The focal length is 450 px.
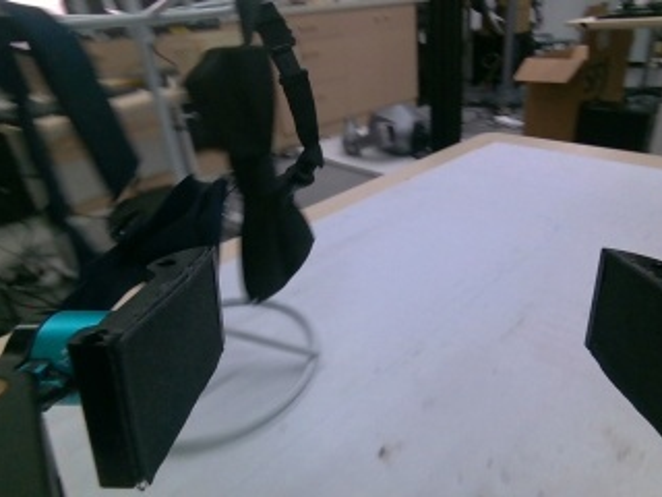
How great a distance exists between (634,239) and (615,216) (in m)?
0.047

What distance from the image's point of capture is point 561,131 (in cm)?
207.8

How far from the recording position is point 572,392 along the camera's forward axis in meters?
0.241

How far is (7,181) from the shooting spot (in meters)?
2.255

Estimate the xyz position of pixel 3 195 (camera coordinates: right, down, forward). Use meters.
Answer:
(-1.583, -0.255, 2.268)

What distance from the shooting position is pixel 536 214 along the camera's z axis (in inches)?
16.98

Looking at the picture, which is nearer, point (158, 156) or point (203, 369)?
point (203, 369)

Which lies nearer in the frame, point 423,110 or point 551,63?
point 551,63

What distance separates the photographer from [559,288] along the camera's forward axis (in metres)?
0.324

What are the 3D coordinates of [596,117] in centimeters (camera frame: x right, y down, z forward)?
(120.2, -59.4, 194.3)

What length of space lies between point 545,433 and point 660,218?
0.293 metres

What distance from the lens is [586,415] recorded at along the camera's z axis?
0.744 feet

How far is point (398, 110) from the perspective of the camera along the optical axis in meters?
2.446

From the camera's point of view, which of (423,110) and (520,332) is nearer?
(520,332)

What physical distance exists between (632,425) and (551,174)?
1.185ft

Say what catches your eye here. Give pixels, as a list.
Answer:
- black bow tie (267, 187)

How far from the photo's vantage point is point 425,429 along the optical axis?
0.233 m

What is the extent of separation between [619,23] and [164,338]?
2.078m
